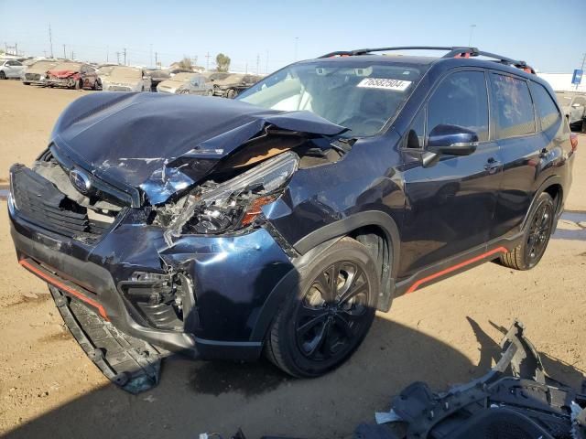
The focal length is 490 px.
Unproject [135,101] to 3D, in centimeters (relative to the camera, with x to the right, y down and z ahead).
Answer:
(-106, -79, 327)

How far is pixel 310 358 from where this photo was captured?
2777 millimetres

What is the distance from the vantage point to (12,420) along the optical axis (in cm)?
238

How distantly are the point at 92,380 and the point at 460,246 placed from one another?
2.62 m

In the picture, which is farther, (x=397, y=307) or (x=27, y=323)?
(x=397, y=307)

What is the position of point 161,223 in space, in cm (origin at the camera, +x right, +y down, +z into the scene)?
(-63, 2, 233)

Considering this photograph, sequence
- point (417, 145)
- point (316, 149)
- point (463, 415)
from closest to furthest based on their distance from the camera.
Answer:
point (463, 415)
point (316, 149)
point (417, 145)

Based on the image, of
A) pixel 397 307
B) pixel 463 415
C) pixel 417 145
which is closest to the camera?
pixel 463 415

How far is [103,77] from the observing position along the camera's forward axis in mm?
24812

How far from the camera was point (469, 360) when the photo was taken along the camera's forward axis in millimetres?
3211

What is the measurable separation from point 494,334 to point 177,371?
2.29m

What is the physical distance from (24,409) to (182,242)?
48.5 inches

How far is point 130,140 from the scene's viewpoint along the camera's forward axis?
2643 mm

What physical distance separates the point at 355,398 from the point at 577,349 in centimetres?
181

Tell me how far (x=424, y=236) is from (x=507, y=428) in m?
1.59

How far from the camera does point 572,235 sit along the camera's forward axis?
249 inches

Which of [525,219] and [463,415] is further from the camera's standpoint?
[525,219]

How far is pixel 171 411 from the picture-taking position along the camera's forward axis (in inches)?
100.0

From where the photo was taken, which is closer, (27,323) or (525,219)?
(27,323)

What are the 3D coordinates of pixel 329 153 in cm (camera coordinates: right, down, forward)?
(20, -37, 267)

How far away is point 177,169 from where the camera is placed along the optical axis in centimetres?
233

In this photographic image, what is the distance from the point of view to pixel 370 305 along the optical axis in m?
2.99

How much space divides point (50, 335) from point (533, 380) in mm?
2838
